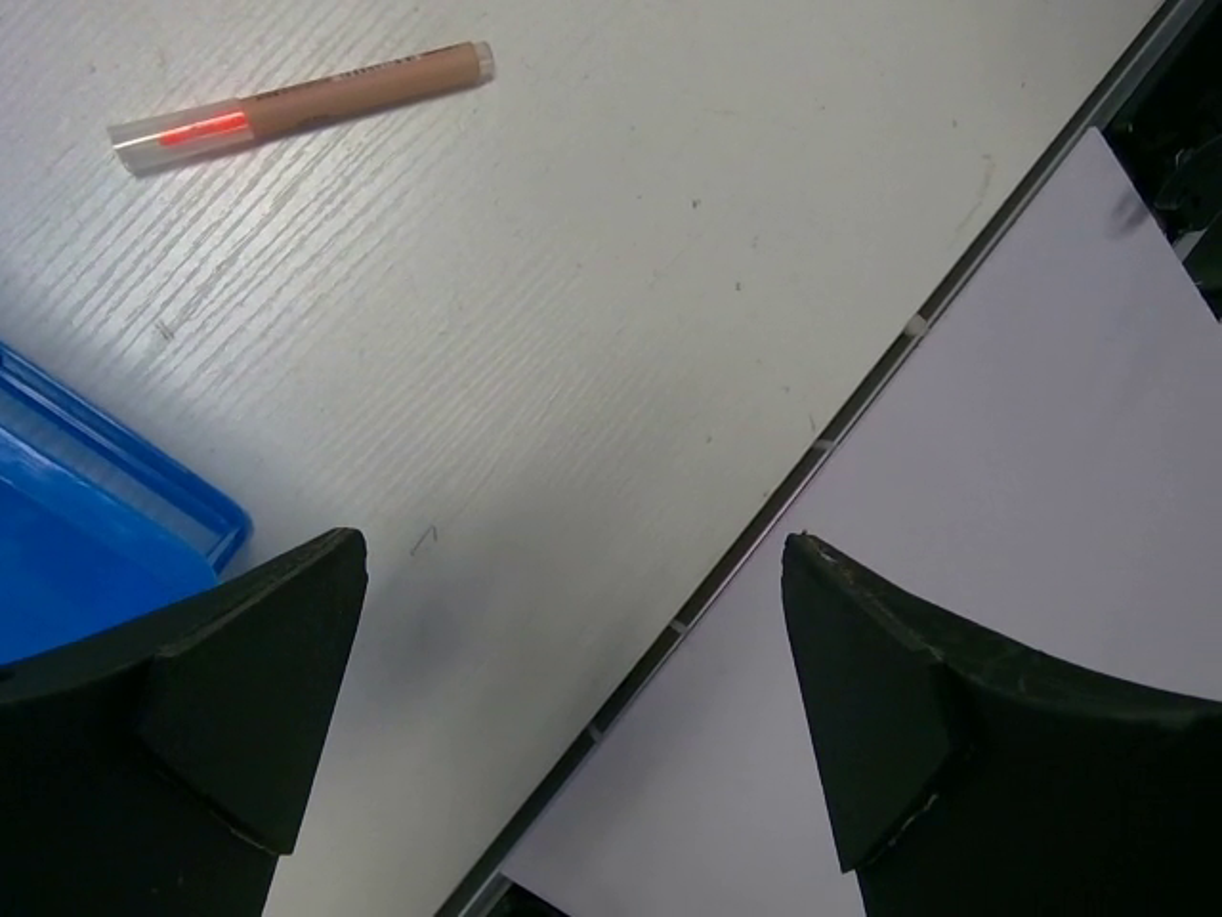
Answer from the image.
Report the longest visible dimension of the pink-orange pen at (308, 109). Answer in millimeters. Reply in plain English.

Judging from the image, the pink-orange pen at (308, 109) is about 121 millimeters long.

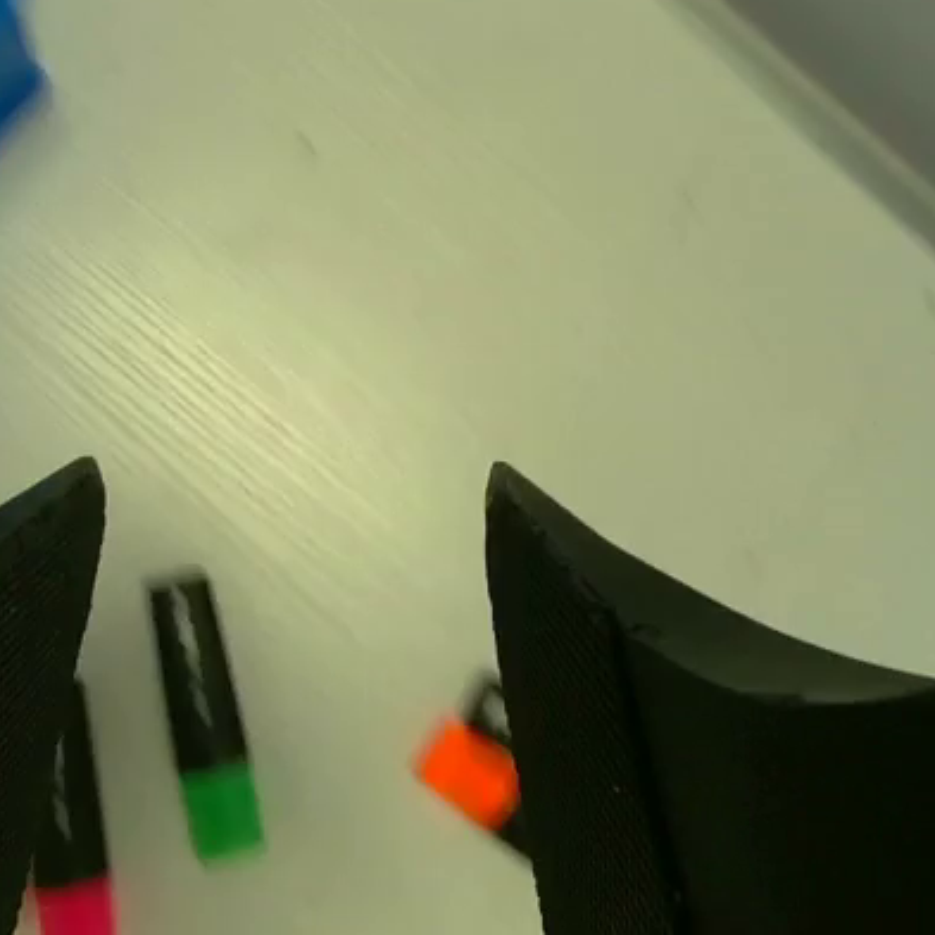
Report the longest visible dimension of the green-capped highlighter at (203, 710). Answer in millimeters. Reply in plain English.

Judging from the image, the green-capped highlighter at (203, 710) is about 105 millimeters long.

